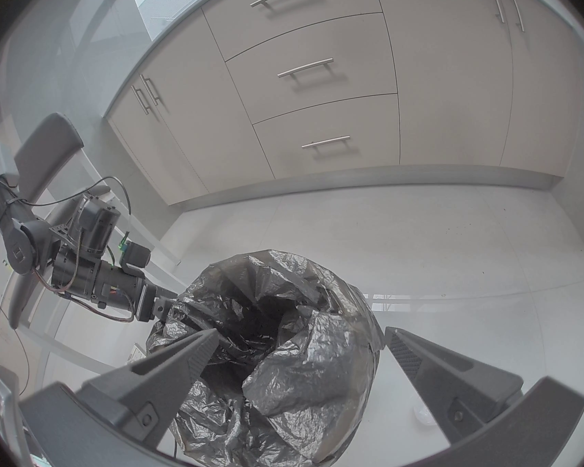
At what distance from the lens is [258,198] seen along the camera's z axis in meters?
0.866

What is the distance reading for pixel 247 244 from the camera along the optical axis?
64.5 cm

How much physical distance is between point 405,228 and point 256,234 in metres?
0.513

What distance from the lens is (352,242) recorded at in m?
0.494

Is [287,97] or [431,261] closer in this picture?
[431,261]

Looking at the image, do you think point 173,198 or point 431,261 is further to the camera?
point 173,198

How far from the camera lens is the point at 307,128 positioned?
1.667ft

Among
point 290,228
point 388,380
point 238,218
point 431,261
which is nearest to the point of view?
point 388,380

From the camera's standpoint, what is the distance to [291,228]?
62.5cm

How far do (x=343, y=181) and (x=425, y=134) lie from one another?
33.7cm

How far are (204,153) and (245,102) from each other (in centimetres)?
29.2

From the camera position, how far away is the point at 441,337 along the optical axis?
25.1cm

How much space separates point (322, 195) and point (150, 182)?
988 millimetres

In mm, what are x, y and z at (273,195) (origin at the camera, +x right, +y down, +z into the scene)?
(-87, -179, 832)

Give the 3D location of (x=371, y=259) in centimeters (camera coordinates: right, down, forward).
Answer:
(20.9, 6.6, 43.8)

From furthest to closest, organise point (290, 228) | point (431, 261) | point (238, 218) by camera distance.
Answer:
point (238, 218)
point (290, 228)
point (431, 261)

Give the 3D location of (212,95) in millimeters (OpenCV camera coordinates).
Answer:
(-265, -461, 479)

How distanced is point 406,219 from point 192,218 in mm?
1076

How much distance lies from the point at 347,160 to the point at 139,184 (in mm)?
1089

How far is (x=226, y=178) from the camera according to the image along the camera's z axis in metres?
0.739

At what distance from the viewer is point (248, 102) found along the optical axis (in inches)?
19.04

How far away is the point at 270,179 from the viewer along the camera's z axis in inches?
27.27

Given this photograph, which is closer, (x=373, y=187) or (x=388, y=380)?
(x=388, y=380)
